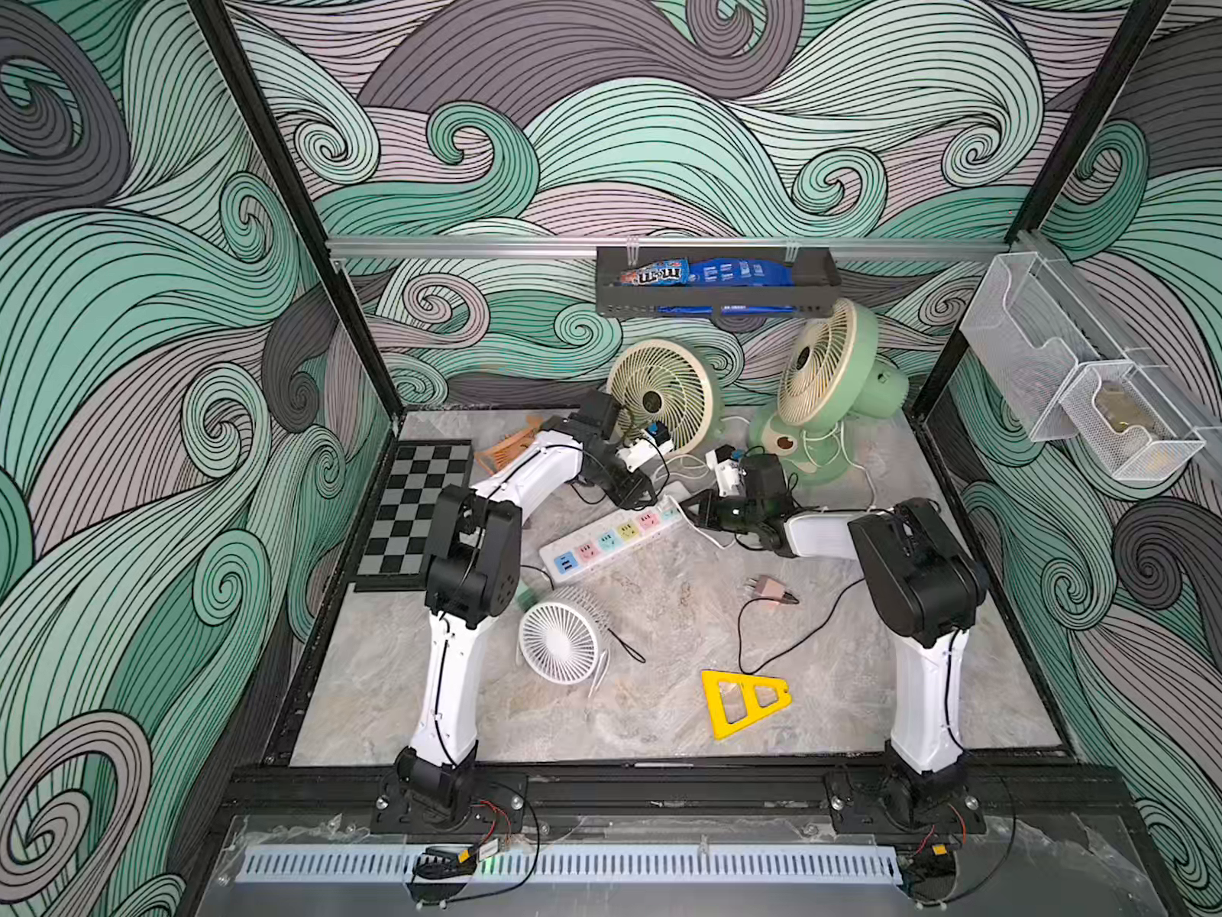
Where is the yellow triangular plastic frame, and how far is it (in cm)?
(722, 727), 80.7 cm
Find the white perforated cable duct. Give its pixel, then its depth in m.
(381, 864), 0.709 m
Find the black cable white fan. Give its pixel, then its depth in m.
(563, 633), 0.796 m
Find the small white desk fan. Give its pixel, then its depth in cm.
(562, 636), 79.8 cm
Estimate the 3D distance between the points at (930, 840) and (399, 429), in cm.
116.5
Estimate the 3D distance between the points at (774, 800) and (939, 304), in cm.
92.1
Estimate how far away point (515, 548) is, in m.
0.586
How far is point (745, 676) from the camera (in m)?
0.846
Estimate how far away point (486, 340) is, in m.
1.150
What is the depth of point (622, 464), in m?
0.893
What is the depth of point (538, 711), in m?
0.827
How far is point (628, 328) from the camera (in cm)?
112.7
